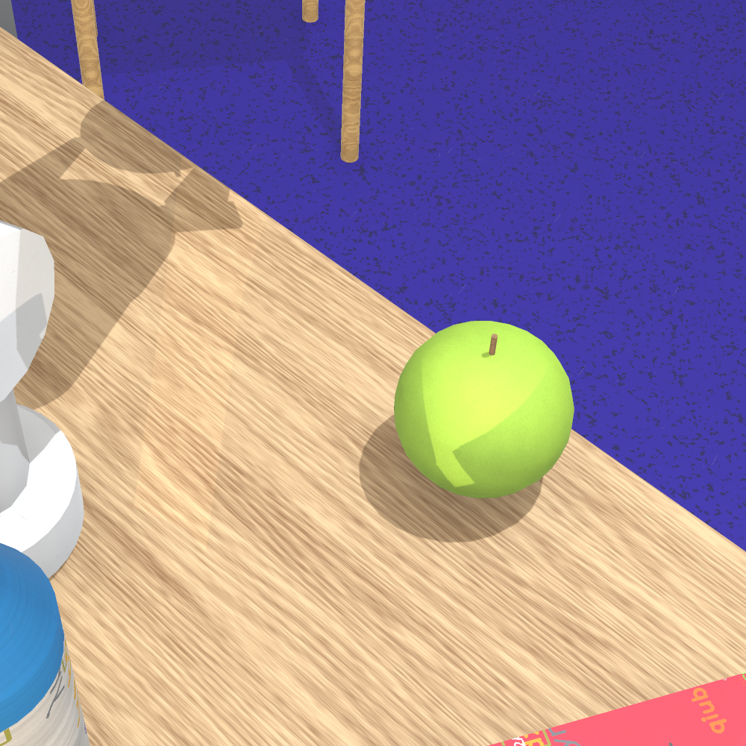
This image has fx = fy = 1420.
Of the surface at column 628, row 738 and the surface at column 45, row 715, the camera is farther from the surface at column 628, row 738.
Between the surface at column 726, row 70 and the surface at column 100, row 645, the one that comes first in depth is the surface at column 100, row 645.
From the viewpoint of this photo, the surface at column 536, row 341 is 0.59 metres away.
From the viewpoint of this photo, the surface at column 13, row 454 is 0.55 metres away.
